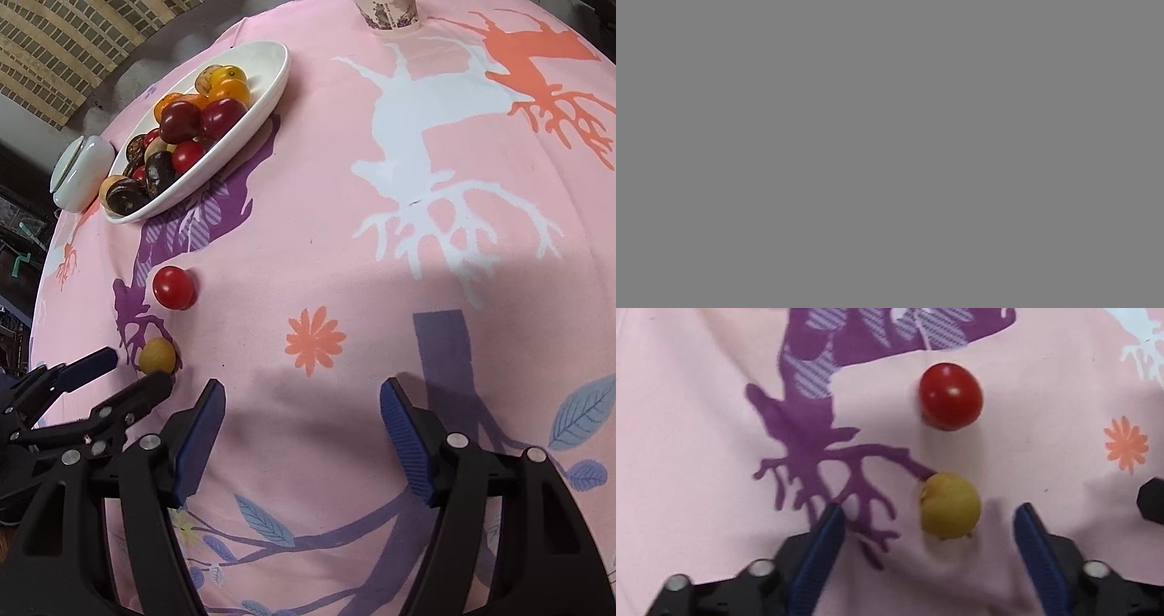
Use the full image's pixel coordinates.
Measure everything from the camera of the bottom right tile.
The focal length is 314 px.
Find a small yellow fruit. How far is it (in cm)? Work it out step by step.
Location: (950, 506)
Opposite edges: (951, 472), (951, 539)
Span in the image = 539 - 472 = 67 px
True span ≈ 2.8 cm
Distance = focal length × true span / span in the image = 314 × 2.8 / 67 = 13.1 cm
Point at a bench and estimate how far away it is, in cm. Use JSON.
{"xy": [674, 409], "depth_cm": 14.2}
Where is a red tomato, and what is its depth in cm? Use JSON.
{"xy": [950, 397], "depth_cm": 13.3}
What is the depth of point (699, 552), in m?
0.122
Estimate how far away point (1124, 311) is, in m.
0.187
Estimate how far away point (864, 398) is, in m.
0.154
